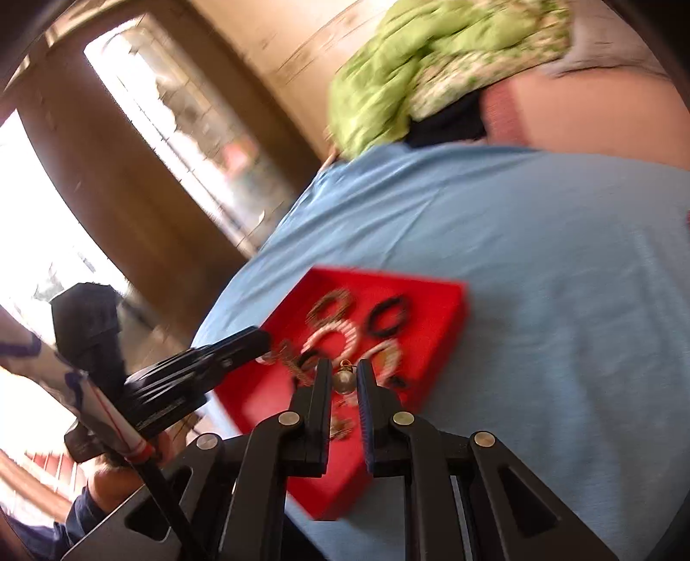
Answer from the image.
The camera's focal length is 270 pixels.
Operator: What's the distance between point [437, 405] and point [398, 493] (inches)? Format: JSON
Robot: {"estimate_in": 3.1}
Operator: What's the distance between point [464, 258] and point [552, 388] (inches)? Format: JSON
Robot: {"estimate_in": 7.5}
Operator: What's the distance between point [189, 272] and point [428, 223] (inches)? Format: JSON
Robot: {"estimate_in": 34.6}
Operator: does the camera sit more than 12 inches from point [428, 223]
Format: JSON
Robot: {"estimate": true}
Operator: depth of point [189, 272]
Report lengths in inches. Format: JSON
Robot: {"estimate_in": 35.2}
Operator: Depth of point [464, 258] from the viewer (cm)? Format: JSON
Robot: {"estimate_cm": 29.4}
